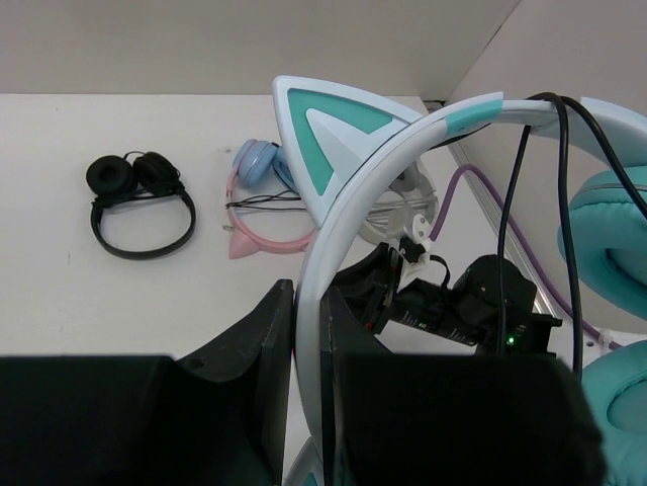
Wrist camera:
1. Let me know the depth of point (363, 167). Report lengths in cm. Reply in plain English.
Looking through the camera, point (363, 167) is about 12.8 centimetres away.
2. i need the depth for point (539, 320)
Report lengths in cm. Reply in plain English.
From the viewpoint of this photo, point (539, 320) is 42.0 centimetres away.
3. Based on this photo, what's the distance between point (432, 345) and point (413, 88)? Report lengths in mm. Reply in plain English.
A string stretched from point (432, 345) to point (413, 88) would measure 634 millimetres.
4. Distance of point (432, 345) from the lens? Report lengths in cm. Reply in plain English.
Point (432, 345) sits 67.9 centimetres from the camera.
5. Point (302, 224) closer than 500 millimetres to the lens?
no
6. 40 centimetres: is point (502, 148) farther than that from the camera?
yes
